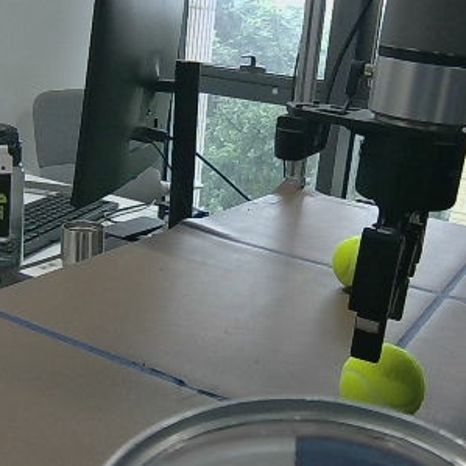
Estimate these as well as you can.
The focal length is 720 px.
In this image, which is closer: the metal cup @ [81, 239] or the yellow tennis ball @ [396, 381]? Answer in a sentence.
Measured from the camera, the closer of the metal cup @ [81, 239] and the yellow tennis ball @ [396, 381] is the yellow tennis ball.

